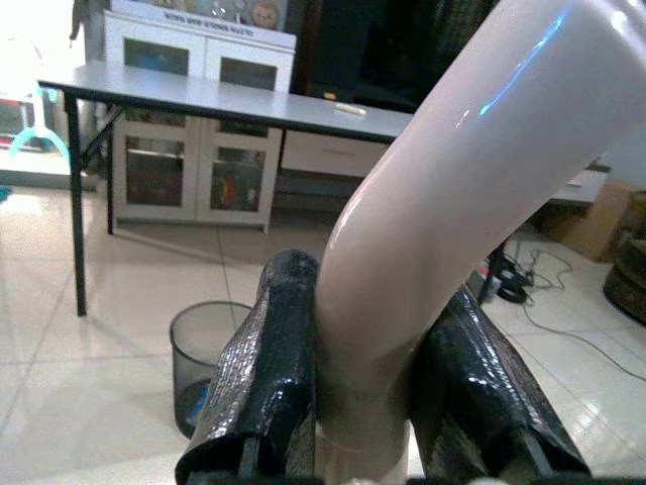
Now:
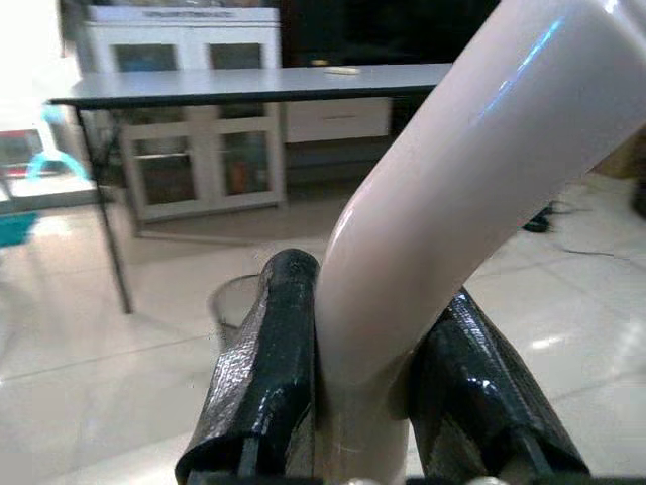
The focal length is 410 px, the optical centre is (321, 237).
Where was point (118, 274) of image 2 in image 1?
[79, 272]
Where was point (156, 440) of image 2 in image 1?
[79, 467]
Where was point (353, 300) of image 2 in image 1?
moved
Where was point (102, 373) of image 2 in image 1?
[36, 379]
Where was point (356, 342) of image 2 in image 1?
moved
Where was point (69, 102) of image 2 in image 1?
[65, 88]
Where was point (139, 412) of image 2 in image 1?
[68, 431]
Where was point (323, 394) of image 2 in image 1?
on the gripper
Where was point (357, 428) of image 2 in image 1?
on the gripper
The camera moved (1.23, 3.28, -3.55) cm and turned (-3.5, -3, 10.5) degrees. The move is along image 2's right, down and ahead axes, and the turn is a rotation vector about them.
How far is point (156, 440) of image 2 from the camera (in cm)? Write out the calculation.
Match in image 1: (79, 467)
Lens distortion: small
Without the rotation = (79, 467) rotated by (3.5, 3, -10.5) degrees = (155, 465)
Shift in y = 465 - 440 = 25 px
Pixels from centre = 465 - 237 = 228 px
Depth = (focal length × move down - pixels from centre × move ahead) / shift = (410 × 3.28 - 228 × (-3.55)) / 25 = (1344.8 - (-809.4)) / 25 = 2154.2 / 25 = 86.2 cm
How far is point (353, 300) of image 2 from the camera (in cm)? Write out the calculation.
Match in image 1: it moved, so can't triangulate
Estimated depth ≈ 6.2 cm
